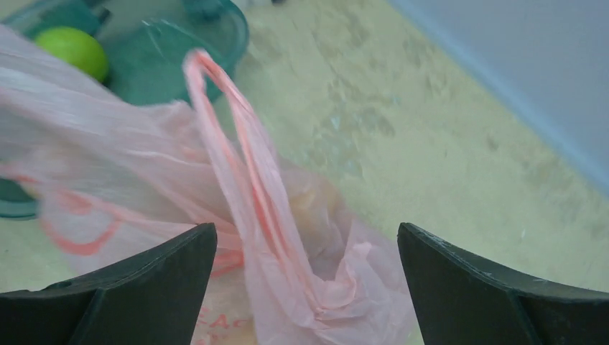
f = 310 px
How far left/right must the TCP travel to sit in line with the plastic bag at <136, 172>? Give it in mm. For the fingers to line up with the plastic bag at <136, 172>, the hand should shift 109 millimeters to the left.
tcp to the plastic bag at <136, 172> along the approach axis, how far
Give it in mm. Moving straight along its axis, the tool tip reaches the level of the plastic bag at <136, 172> after 56 millimeters.
